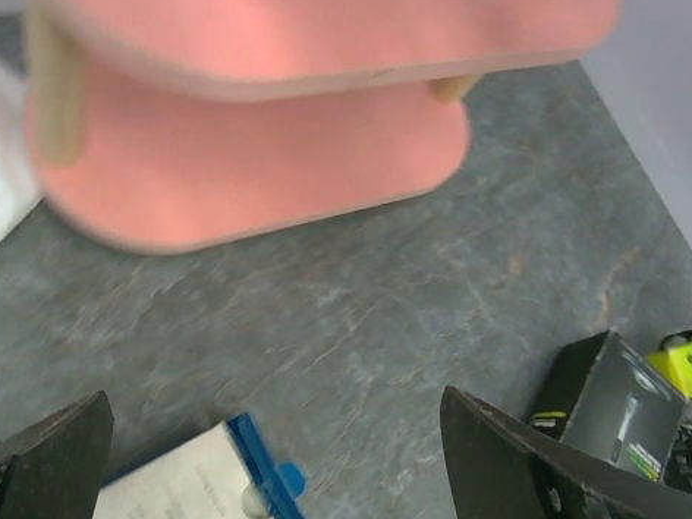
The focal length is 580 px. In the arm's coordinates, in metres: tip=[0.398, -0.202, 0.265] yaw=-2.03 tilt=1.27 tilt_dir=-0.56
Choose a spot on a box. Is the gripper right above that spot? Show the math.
Box: at (603, 403)
Going straight down, the gripper lands at: (156, 492)
Error right in the image: about 0.349 m
Error up in the image: about 0.079 m
Image right, in the arm's axes = (cos(yaw), sin(yaw)) = (cos(-2.03), sin(-2.03)) = (-0.443, -0.896)
Image up, in the arm's axes = (-sin(yaw), cos(yaw)) = (0.896, -0.443)
Move = error right * image right + error up * image up = 0.349 * (-0.443, -0.896) + 0.079 * (0.896, -0.443) = (-0.084, -0.348) m
Target = tip + move = (0.398, -0.202) + (-0.084, -0.348) = (0.314, -0.550) m
Length of the move = sqrt((-0.084)^2 + (-0.348)^2) = 0.358 m
Lined up (within 0.02 m)? 0.358 >= 0.02, so no
